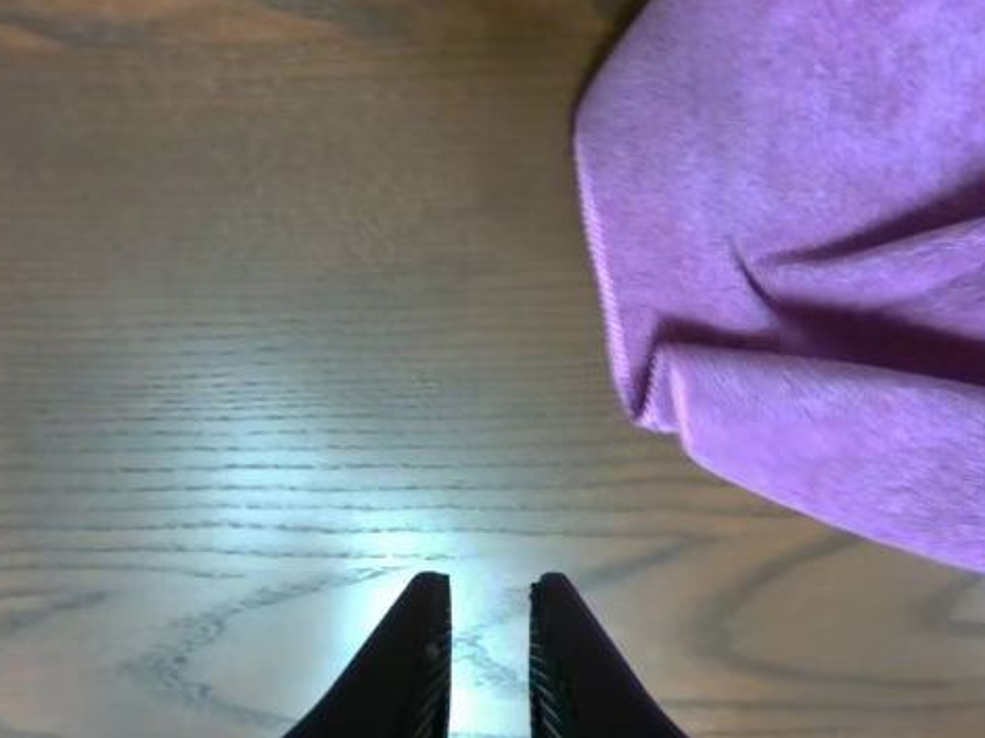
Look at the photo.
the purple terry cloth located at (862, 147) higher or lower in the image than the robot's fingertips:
higher
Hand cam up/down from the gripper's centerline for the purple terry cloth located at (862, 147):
up
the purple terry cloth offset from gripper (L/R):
13 cm to the right
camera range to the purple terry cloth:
23 cm
